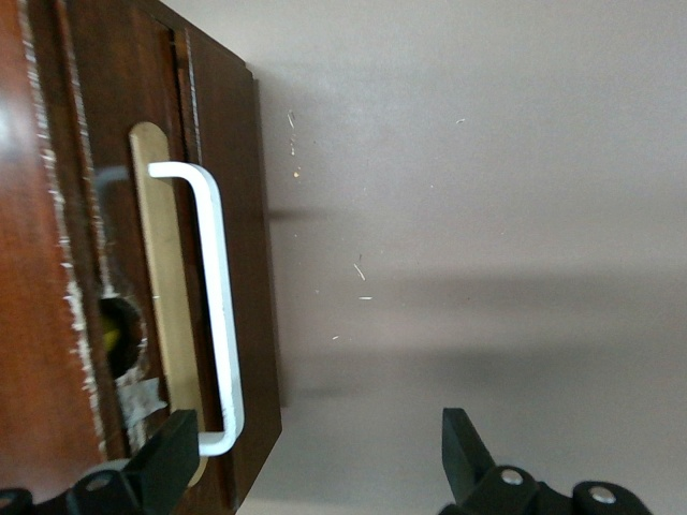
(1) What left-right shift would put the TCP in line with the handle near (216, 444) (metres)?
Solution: Left by 0.063 metres
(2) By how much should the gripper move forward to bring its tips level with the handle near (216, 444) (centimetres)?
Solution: 6.4 centimetres
